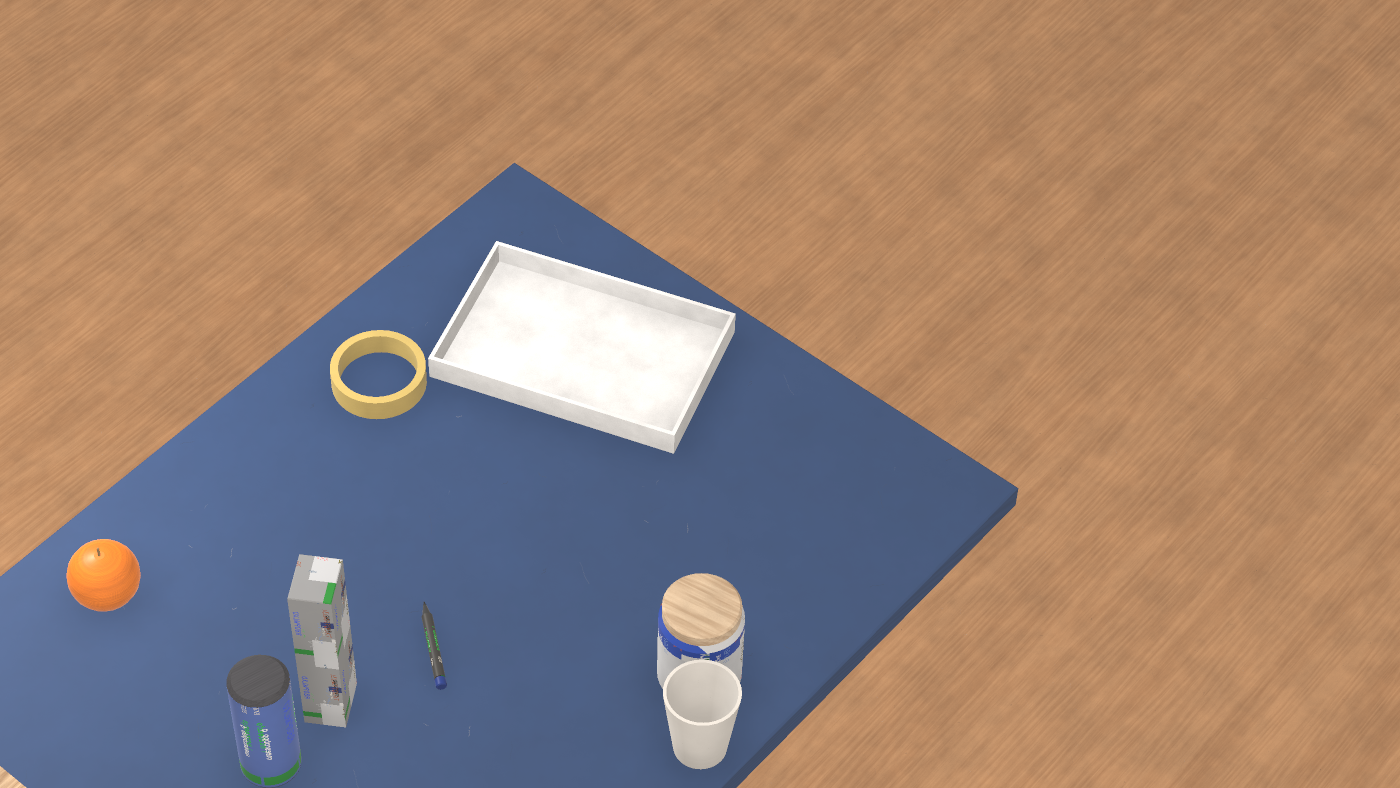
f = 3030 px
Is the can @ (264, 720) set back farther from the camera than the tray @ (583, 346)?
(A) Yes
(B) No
B
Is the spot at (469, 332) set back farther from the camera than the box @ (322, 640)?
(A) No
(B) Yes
B
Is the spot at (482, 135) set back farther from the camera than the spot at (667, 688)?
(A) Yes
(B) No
A
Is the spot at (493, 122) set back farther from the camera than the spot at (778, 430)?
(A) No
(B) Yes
B
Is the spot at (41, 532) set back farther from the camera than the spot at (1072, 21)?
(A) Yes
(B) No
B
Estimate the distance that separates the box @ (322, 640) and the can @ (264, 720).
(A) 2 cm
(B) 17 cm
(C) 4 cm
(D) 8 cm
D
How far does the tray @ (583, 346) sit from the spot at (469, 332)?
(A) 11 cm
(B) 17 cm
A
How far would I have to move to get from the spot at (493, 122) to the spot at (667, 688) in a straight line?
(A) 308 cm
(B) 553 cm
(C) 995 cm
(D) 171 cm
D
